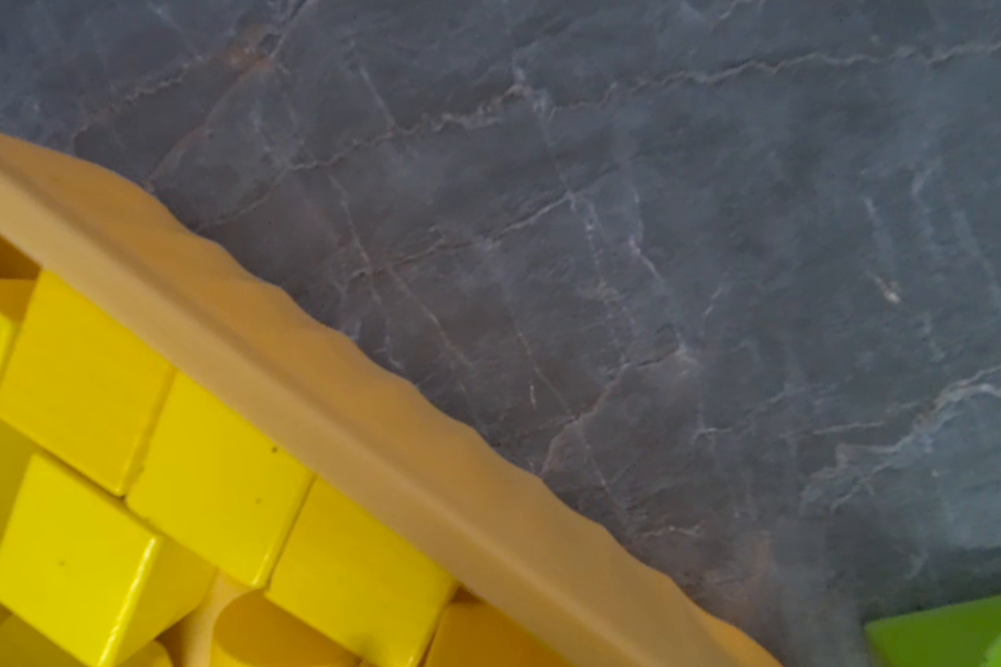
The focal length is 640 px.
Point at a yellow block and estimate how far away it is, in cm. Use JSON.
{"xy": [82, 393], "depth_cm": 11.2}
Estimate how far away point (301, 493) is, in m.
0.11
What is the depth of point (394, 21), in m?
0.13
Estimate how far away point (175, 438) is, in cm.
11.0
